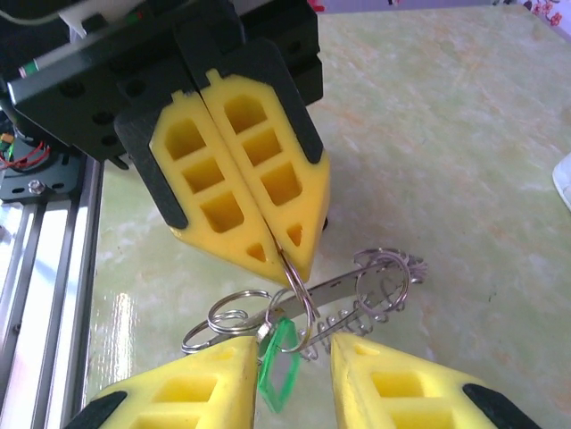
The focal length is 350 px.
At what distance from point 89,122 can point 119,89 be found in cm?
1.8

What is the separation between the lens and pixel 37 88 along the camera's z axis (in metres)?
0.103

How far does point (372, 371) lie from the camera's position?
0.070 m

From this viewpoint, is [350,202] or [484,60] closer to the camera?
[350,202]

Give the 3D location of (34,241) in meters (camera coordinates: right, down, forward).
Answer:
(-0.229, 0.024, 0.311)

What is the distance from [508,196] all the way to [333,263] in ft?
0.700

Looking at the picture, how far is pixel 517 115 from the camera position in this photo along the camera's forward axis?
1.464ft

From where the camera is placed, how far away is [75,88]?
10.9 cm

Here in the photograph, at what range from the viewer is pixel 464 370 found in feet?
0.872

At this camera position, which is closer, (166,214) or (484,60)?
(166,214)

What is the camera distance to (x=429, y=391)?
0.066m

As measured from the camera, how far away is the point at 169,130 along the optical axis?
103mm

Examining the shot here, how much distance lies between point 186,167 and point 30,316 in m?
0.261

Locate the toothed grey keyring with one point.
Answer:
(385, 273)

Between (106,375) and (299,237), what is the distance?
227 millimetres

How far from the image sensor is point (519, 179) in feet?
1.255

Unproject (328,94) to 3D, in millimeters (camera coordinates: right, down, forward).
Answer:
(53, -156, 449)

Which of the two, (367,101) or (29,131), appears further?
(367,101)
